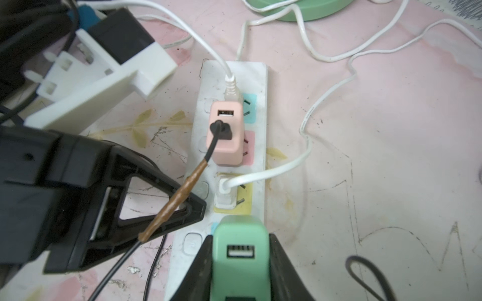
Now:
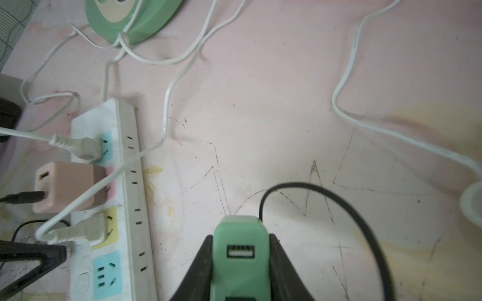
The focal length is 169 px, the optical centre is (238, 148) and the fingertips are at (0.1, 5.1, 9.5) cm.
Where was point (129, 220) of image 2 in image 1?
[264, 197]
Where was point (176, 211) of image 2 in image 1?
[295, 207]
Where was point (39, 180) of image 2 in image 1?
[216, 115]
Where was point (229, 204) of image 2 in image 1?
[358, 225]
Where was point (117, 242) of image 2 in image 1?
[248, 215]
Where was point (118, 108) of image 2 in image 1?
[267, 75]
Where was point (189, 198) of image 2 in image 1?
[313, 200]
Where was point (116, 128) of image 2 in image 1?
[263, 95]
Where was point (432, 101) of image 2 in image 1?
out of view
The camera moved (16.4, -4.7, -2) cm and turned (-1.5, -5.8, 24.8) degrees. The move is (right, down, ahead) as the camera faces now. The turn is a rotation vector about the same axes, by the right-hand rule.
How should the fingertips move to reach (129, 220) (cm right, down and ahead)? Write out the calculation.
Same point in image 1: (264, 197)
Lens distortion: small
Without the rotation = (264, 197) rotated by (1.5, 5.8, -24.8) degrees = (299, 174)
Disparity in x = 299 - 129 = 170 px
Pixels from centre = 299 - 238 = 61 px
Depth = (focal length * move right - pixels from centre * move ahead) / disparity = (169 * 16.4 - 61 * (-2)) / 170 = (2771.6 - (-122)) / 170 = 2893.6 / 170 = 17.0 cm
Right of the camera: about -10.9 cm
Down from the camera: about 6.7 cm
From the fingertips = (right, down, depth) - fingertips = (-10.9, 6.7, 17.0) - (0.1, 5.1, 9.5) = (-11.0, 1.6, 7.5) cm
Would the fingertips close on that exact spot? no
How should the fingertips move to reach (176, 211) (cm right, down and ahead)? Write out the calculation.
Same point in image 1: (295, 207)
Lens distortion: small
Without the rotation = (295, 207) rotated by (1.5, 5.8, -24.8) degrees = (334, 171)
Disparity in x = 334 - 176 = 158 px
Pixels from centre = 334 - 238 = 96 px
Depth = (focal length * move right - pixels from centre * move ahead) / disparity = (169 * 16.4 - 96 * (-2)) / 158 = (2771.6 - (-192)) / 158 = 2963.6 / 158 = 18.8 cm
Right of the camera: about -6.9 cm
Down from the camera: about 6.5 cm
From the fingertips = (right, down, depth) - fingertips = (-6.9, 6.5, 18.8) - (0.1, 5.1, 9.5) = (-7.0, 1.4, 9.3) cm
Would the fingertips close on that exact spot? no
